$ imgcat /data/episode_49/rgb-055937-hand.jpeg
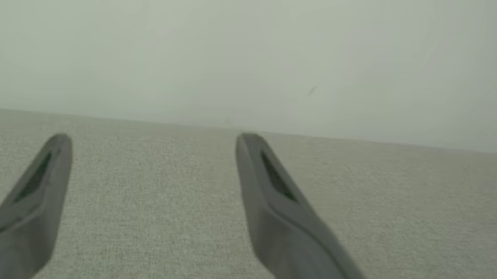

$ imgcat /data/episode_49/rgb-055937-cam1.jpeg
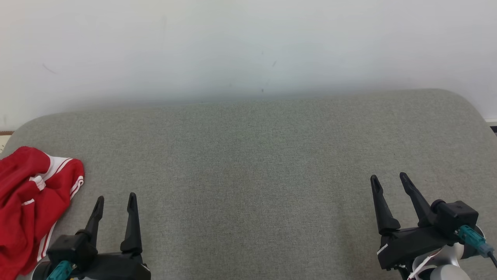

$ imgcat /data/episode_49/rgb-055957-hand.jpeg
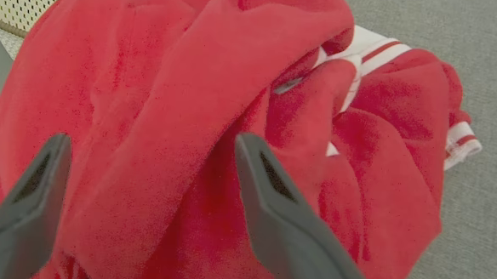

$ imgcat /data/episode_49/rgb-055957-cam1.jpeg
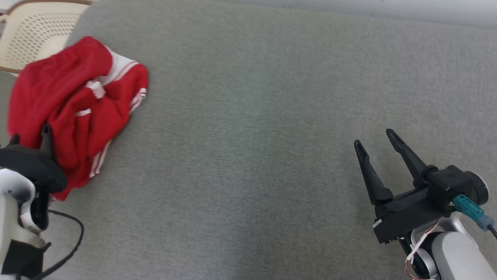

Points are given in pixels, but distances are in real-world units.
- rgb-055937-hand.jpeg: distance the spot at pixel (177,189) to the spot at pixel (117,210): 2.2 inches
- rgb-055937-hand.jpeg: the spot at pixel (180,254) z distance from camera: 10.9 inches
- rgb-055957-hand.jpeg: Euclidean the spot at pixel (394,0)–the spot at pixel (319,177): 6.9 inches
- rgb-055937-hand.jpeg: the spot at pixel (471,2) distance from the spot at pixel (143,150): 20.4 inches
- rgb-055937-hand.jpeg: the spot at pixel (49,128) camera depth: 15.0 inches
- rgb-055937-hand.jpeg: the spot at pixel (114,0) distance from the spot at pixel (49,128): 8.4 inches
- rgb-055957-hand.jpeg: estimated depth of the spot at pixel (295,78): 6.2 inches
